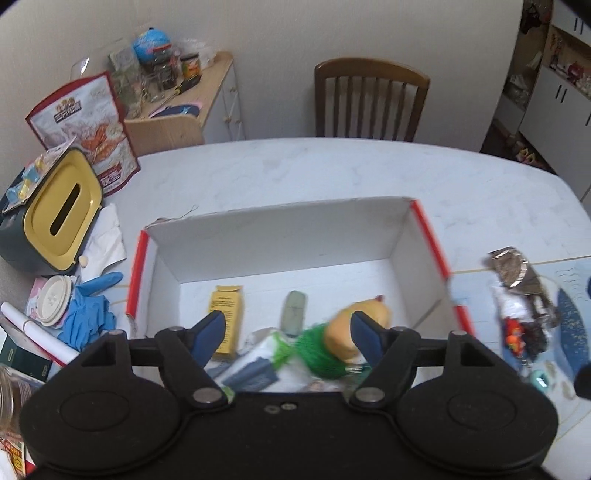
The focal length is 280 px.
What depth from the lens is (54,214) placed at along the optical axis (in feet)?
0.943

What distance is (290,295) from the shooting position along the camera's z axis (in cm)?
30.3

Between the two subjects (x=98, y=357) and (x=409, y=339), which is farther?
(x=409, y=339)

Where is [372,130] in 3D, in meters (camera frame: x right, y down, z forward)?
(0.346, -0.508, 1.038)

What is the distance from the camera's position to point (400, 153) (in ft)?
1.576

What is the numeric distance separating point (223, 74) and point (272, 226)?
73.1cm

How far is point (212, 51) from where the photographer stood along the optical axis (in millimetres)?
753

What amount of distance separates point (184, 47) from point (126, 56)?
0.263 metres

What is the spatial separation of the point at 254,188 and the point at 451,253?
0.318 metres

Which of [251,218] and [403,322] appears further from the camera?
[403,322]

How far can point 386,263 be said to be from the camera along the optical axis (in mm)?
339

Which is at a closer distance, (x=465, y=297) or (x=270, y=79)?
(x=465, y=297)

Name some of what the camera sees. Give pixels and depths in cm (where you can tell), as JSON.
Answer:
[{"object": "snack bag", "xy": [89, 126], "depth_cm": 33.4}, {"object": "grey-green bar", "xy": [294, 312], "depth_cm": 29.1}, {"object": "yellow-lidded tissue holder", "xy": [55, 218], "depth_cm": 29.0}, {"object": "plastic-wrapped packet", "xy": [255, 355], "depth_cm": 23.1}, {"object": "yellow carton", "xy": [226, 307]}]

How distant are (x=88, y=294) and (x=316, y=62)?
1.062 meters

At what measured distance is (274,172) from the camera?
449 millimetres

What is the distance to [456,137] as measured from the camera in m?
1.149

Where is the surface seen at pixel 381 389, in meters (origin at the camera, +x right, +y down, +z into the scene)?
(0.023, 0.034, 0.060)

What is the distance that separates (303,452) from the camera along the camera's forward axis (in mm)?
44
